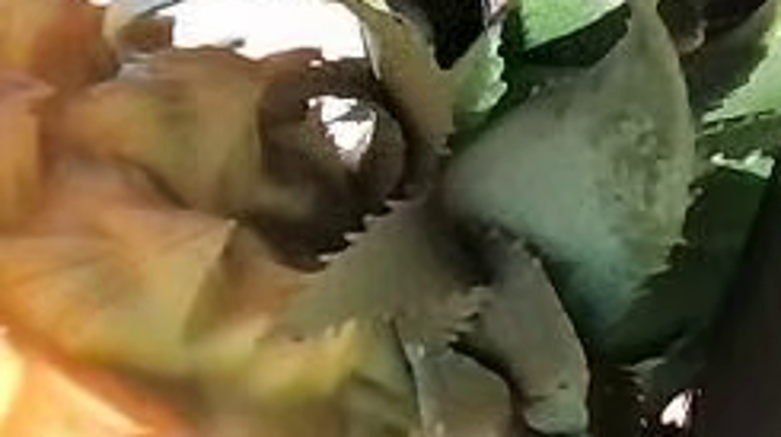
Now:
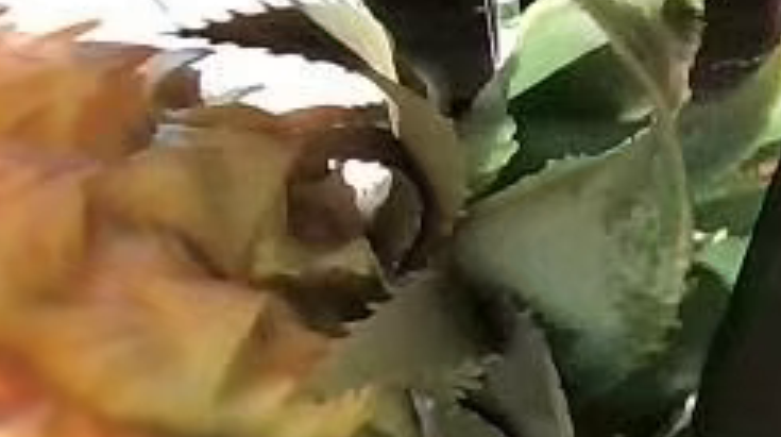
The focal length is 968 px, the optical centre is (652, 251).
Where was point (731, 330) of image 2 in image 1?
on the gripper
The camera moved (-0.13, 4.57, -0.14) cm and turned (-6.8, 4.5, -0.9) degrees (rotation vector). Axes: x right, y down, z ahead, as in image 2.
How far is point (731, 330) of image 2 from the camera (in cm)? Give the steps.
Same point in image 1: it moves with the camera, so can't triangulate
Depth by eye ≈ 7.5 cm
